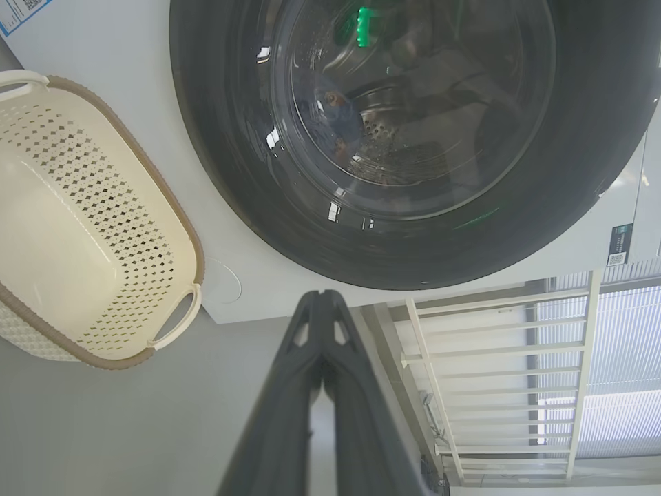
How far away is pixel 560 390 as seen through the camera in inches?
60.12

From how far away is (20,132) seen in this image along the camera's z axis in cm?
34.6

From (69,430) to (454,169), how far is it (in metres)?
0.552

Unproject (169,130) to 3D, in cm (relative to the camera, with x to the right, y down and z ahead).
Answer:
(-20.0, -14.6, 40.9)

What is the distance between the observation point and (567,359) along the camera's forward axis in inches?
56.61

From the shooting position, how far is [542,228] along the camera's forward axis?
0.372 meters

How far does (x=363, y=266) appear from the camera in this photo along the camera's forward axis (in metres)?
0.439

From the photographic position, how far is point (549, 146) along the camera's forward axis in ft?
1.117

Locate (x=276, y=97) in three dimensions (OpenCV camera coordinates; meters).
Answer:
(-0.062, -0.174, 0.380)

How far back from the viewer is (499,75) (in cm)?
33.7

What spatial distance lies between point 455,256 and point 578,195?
0.143 metres

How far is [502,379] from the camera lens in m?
1.619

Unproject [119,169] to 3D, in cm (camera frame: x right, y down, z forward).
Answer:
(-26.7, -10.0, 41.6)

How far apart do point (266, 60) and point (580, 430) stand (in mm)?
2133

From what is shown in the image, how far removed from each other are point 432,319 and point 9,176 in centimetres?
154.2

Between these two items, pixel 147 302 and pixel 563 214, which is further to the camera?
pixel 147 302

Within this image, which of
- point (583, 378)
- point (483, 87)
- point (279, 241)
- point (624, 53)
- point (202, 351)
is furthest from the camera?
point (583, 378)

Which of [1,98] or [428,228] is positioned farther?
[428,228]

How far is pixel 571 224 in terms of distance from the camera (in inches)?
14.29

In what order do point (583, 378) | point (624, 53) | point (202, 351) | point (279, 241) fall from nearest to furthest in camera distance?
point (624, 53)
point (279, 241)
point (202, 351)
point (583, 378)

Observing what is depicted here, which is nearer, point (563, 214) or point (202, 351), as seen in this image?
point (563, 214)

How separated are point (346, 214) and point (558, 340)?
57.51 inches

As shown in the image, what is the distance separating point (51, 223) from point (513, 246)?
1.893 ft
